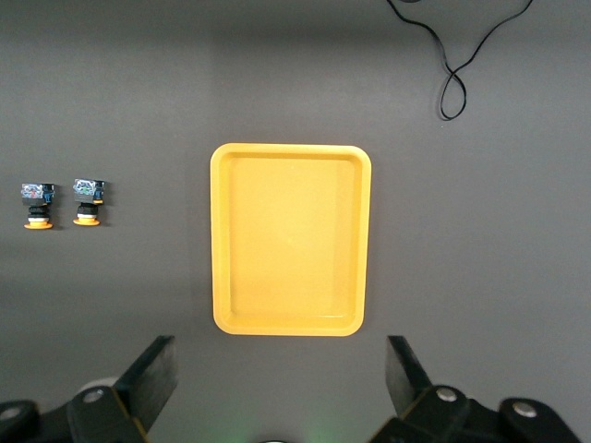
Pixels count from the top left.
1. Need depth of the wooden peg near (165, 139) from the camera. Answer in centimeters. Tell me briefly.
I'd need a view that shows the wooden peg, and this one doesn't.
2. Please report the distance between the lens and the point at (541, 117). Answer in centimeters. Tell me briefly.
Its depth is about 60.4 centimeters.
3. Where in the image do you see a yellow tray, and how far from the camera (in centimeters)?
(292, 238), 63.8 centimeters
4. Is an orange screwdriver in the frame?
No.
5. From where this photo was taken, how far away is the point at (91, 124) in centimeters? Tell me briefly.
Somewhere near 61.0 centimeters.
